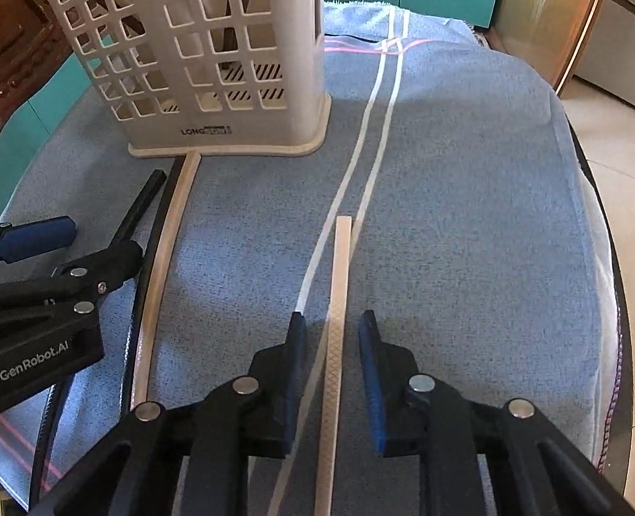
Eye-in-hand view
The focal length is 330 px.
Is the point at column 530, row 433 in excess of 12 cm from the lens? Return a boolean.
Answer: False
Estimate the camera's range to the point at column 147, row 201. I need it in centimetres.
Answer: In this image, the depth of the point at column 147, row 201 is roughly 16.6 cm.
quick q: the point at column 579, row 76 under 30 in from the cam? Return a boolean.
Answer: False
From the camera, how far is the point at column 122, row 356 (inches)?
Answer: The point at column 122, row 356 lies at roughly 5.0 in from the camera.
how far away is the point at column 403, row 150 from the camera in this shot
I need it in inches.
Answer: The distance between the lens and the point at column 403, row 150 is 6.5 in.
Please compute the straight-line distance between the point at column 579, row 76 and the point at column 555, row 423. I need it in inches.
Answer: The distance from the point at column 579, row 76 to the point at column 555, row 423 is 66.3 in.
